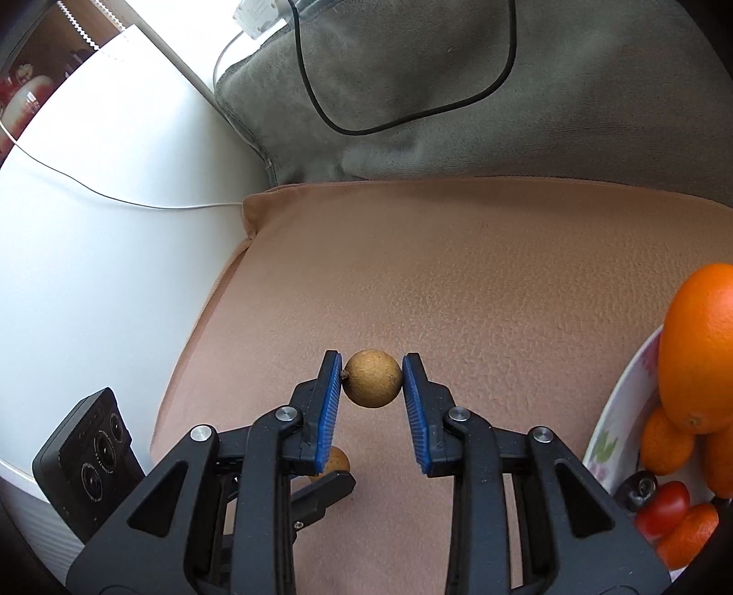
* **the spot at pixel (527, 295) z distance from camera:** 16.2 centimeters
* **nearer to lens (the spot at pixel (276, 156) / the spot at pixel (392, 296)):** the spot at pixel (392, 296)
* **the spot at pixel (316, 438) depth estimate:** 7.2 centimeters
